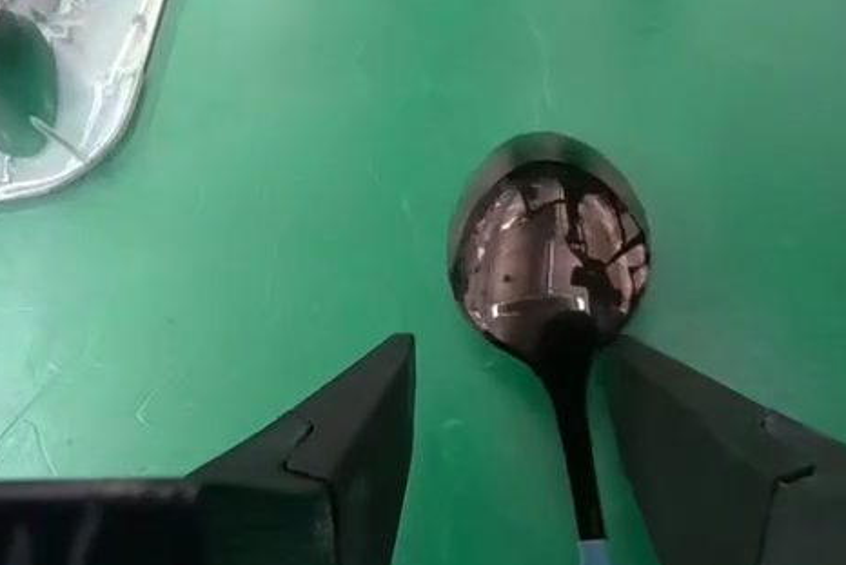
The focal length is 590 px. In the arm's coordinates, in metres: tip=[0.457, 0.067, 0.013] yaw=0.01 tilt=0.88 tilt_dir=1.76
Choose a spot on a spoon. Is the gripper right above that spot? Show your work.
Spoon: at (549, 251)
Where the gripper would land: (513, 358)
Offset right in the picture ≈ 0.009 m
Offset up in the picture ≈ 0.014 m
Picture right, in the arm's axes = (cos(yaw), sin(yaw)) = (cos(0.01), sin(0.01)) = (1.000, 0.010)
Picture up, in the arm's axes = (-sin(yaw), cos(yaw)) = (-0.010, 1.000)
Move = offset right × picture right + offset up × picture up = 0.009 × (1.000, 0.010) + 0.014 × (-0.010, 1.000) = (0.009, 0.014) m
Goal = tip + move = (0.457, 0.067) + (0.009, 0.014) = (0.466, 0.081) m
Distance to move = √(0.009² + 0.014²) = 0.017 m
Lined up (within 0.02 m)? 0.017 < 0.02, so yes
